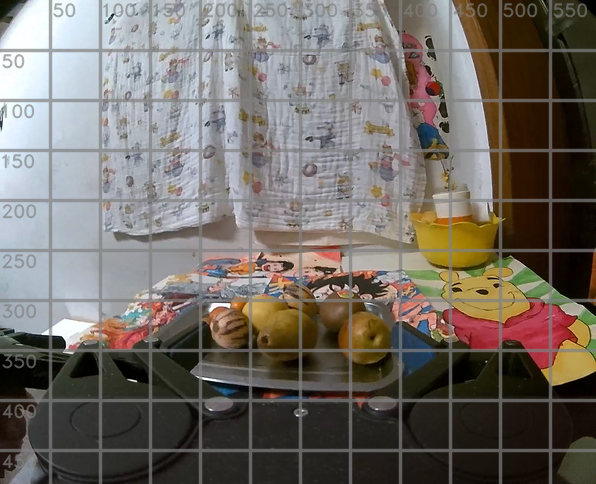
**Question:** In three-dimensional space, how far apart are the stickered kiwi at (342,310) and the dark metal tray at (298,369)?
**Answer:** Somewhere around 86 mm.

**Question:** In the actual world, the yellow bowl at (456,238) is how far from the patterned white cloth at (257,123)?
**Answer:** roughly 509 mm

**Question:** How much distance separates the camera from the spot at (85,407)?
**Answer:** About 42 mm from the camera.

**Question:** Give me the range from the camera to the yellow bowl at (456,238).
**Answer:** That's 457 mm.

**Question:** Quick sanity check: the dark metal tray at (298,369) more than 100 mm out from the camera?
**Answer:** Yes

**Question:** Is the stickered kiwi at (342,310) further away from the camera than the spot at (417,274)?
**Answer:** No

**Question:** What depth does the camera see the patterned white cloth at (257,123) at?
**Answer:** It's about 609 mm away.

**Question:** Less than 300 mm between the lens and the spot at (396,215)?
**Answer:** No

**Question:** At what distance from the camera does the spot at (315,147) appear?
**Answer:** Maybe 619 mm.

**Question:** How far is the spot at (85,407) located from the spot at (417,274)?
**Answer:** That's roughly 535 mm.

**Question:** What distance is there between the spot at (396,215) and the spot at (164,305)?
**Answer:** Somewhere around 529 mm.

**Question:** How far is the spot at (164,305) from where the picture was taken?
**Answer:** Somewhere near 442 mm.

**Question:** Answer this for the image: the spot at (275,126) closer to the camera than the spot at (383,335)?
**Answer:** No

